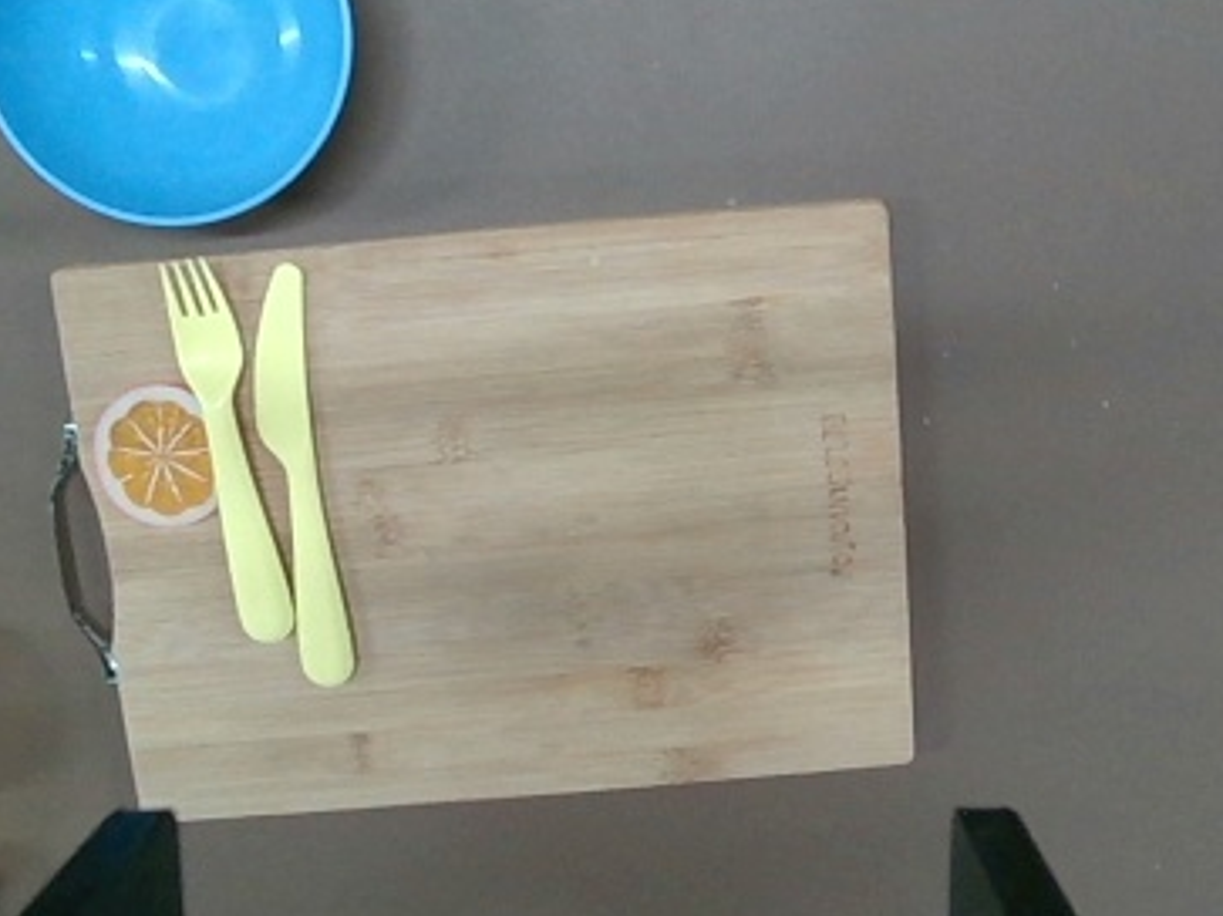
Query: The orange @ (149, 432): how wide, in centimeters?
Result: approximately 4.7 centimeters
